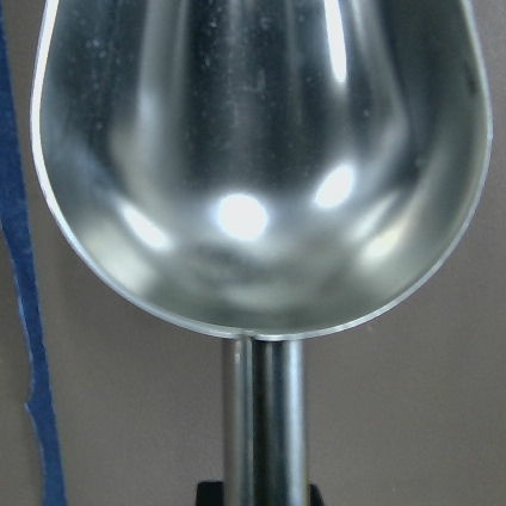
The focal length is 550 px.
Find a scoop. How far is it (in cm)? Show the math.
Pixel: (261, 115)
Endpoints: (56, 219), (469, 219)
Size in pixels = 469 - 56 = 413 px
True size ~ 10.4 cm
Depth = focal length * true size / size in pixels = 550 * 10.4 / 413 = 13.8 cm
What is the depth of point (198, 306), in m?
0.12
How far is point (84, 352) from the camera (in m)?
0.19
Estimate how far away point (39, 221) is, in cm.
18.4
